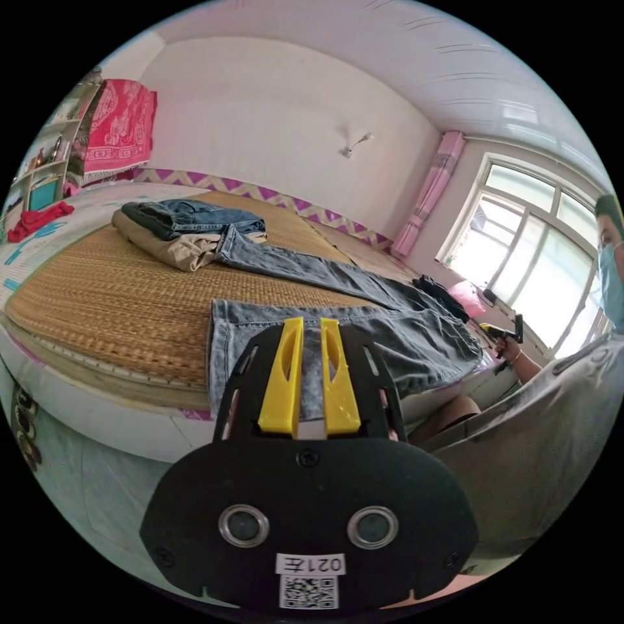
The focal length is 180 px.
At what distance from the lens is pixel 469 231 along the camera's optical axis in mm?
1804

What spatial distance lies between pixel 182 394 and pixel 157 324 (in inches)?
4.39

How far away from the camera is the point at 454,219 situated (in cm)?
187.6

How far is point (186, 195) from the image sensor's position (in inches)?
42.14

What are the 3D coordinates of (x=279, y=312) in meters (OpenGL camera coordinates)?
(-0.063, 0.005, -0.319)

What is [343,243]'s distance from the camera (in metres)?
1.500

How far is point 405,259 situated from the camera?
2610mm

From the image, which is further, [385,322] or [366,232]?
[366,232]

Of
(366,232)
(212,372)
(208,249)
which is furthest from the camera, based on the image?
(366,232)

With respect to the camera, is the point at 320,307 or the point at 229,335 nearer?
the point at 229,335

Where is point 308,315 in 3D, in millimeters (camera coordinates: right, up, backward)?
(-13, 1, -356)

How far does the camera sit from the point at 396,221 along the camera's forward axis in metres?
2.590

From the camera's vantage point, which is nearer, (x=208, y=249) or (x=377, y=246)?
(x=208, y=249)

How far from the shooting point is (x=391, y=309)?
24.24 inches

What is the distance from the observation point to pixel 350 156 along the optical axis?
183.9cm

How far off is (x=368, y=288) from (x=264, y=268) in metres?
0.391

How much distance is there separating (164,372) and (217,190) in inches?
93.78

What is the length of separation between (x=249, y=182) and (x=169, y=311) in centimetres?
228.6

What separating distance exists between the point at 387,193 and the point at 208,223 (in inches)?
110.27

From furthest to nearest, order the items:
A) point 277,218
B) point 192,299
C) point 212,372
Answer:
point 277,218 → point 192,299 → point 212,372

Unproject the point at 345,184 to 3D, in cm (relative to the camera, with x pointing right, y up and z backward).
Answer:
(40.7, 176.8, -208.8)

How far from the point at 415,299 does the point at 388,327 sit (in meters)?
0.598

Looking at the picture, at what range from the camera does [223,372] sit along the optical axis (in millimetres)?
192
